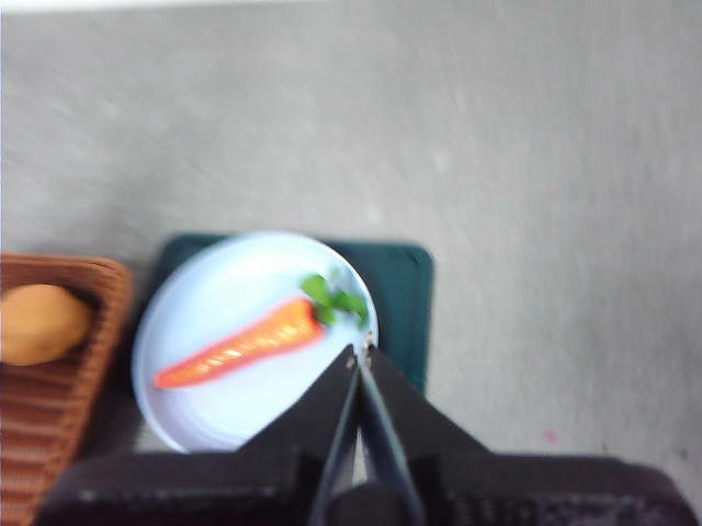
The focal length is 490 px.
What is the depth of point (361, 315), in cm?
40.5
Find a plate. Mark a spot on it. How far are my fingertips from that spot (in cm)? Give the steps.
Where the fingertips would meet: at (363, 380), depth ≈ 12.3 cm
Plate: at (230, 285), depth ≈ 44.6 cm
Ahead = object depth − fingertip depth = 44.6 − 12.3 = 32.3 cm
Right of the fingertips ≈ -11.7 cm
Down from the fingertips ≈ -0.8 cm
Distance = √(ahead² + right² + down²) = √(32.3² + (-11.7)² + (-0.8)²) = 34.4 cm
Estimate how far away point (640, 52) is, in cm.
53.8
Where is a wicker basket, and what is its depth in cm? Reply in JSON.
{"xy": [47, 399], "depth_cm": 41.9}
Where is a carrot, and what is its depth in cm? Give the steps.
Location: (291, 328)
Opposite edges: (153, 378), (314, 315)
Size in the image = √((314 − 153)² + (378 − 315)²) = 173 px
True size ≈ 13.7 cm
Depth = focal length × true size ÷ size in the image = 490 × 13.7 ÷ 173 = 38.8 cm
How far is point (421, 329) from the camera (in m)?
0.414
